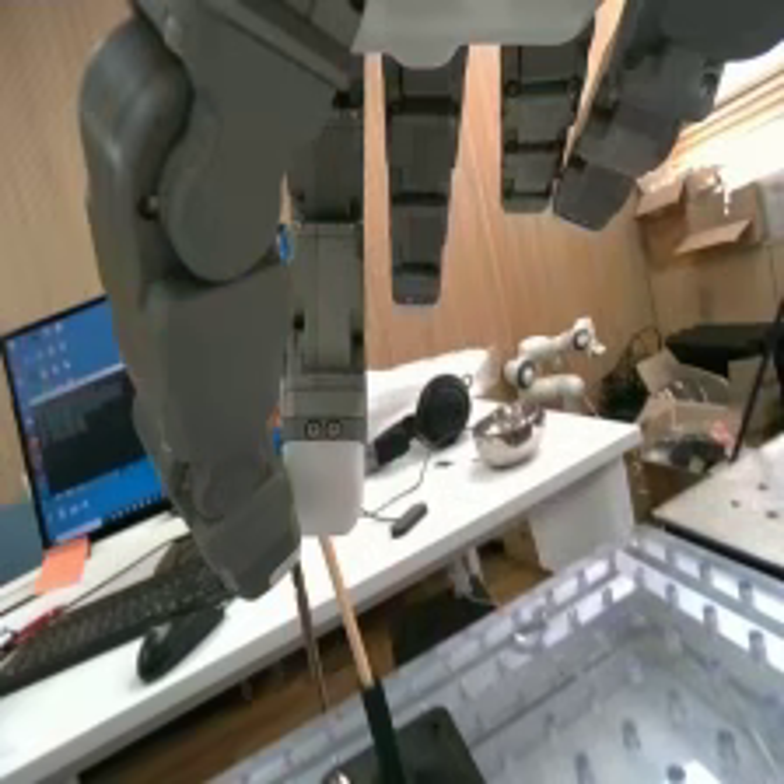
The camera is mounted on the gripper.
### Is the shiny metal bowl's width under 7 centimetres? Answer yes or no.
no

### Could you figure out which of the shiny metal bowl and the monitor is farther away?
Farther: the monitor

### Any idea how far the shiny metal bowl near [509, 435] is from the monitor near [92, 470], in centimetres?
That's roughly 73.7 centimetres.

